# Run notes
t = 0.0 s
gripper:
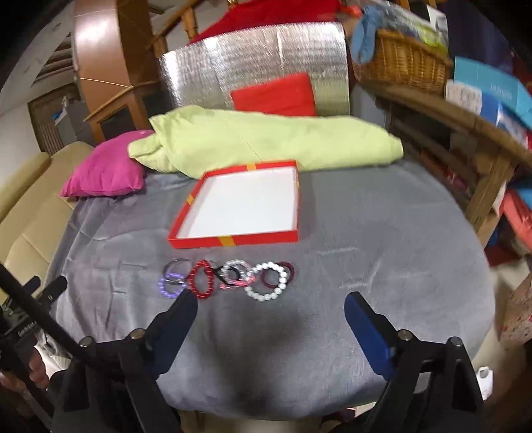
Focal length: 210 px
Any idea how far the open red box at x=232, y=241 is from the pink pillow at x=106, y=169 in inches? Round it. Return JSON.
{"result_in": 24}

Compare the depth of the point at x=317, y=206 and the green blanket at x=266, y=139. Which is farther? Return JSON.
{"result": "green blanket at x=266, y=139"}

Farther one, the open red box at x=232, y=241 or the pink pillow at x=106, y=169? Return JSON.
{"result": "pink pillow"}

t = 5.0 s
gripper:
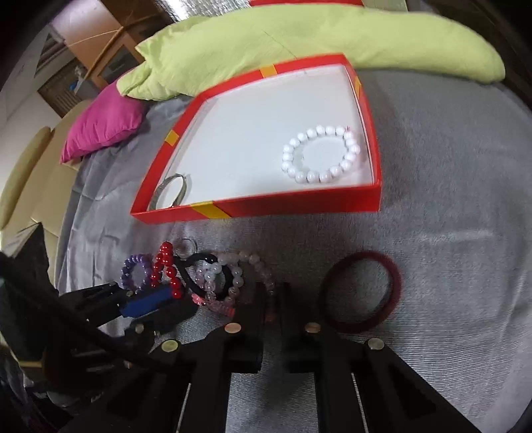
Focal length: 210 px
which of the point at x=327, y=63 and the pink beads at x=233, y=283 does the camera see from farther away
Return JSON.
{"result": "point at x=327, y=63"}

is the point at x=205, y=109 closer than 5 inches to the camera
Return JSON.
{"result": false}

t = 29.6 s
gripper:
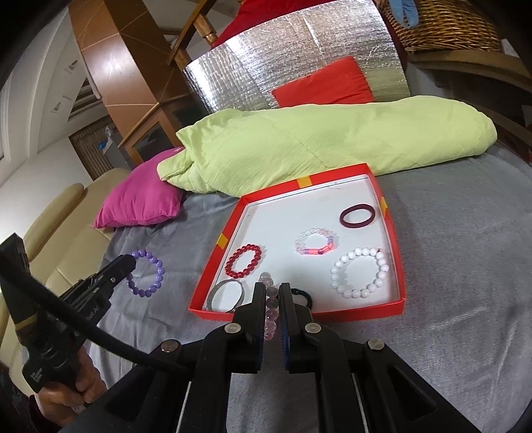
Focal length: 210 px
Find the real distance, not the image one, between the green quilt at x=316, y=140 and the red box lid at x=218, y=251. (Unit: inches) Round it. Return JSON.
{"result_in": 11}

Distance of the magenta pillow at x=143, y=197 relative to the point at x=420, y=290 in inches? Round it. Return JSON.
{"result_in": 28}

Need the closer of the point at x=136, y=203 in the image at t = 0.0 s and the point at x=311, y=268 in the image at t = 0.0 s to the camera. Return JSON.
{"result": "point at x=311, y=268 in the image at t = 0.0 s"}

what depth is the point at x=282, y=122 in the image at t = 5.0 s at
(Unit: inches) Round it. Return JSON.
{"result_in": 8}

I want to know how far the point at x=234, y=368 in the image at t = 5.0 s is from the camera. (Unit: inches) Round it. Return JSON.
{"result_in": 3}

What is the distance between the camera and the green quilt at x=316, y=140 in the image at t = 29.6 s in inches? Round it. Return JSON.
{"result_in": 14}

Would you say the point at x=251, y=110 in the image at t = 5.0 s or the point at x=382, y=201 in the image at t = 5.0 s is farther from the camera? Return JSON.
{"result": "point at x=251, y=110 in the image at t = 5.0 s"}

